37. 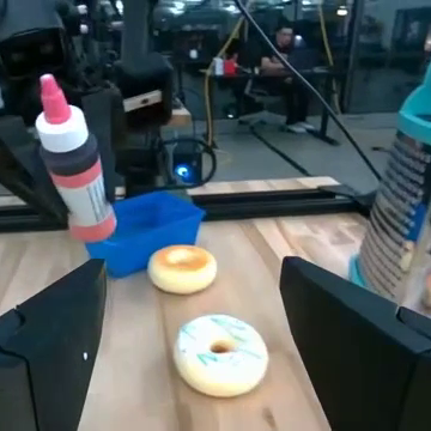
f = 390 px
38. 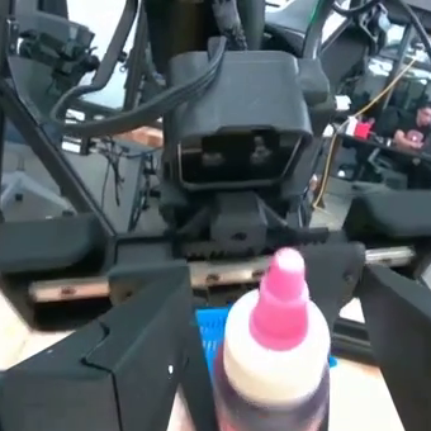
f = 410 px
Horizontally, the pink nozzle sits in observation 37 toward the left.
